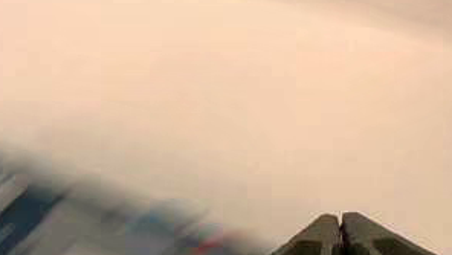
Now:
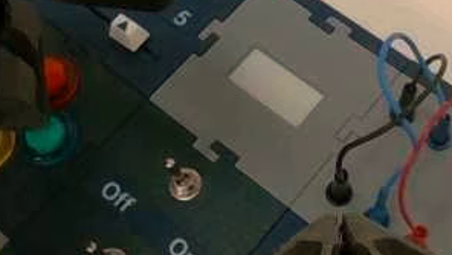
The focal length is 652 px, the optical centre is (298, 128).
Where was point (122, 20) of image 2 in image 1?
out of view
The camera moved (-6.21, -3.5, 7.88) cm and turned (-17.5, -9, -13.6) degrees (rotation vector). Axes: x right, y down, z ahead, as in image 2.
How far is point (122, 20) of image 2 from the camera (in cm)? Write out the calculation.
Same point in image 1: out of view, so can't triangulate
Depth by eye: about 35.3 cm
